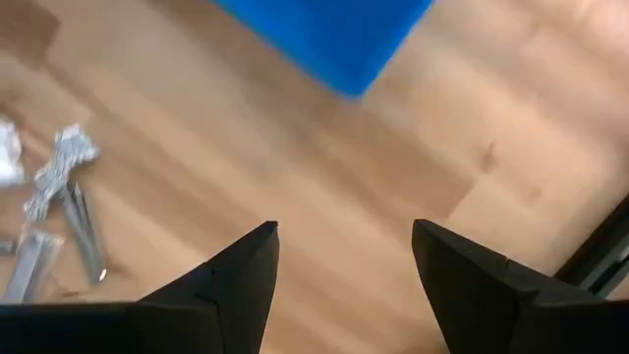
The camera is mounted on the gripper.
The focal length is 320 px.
Q1. Is the packed nail clipper at (37, 246) found on the right side of the jaws from the camera's view? (Y/N)
A1. N

Q2. Moving forward 20 cm along where it's aimed, does the hand stay short of the packed nail clipper at (37, 246)? (Y/N)
A2. N

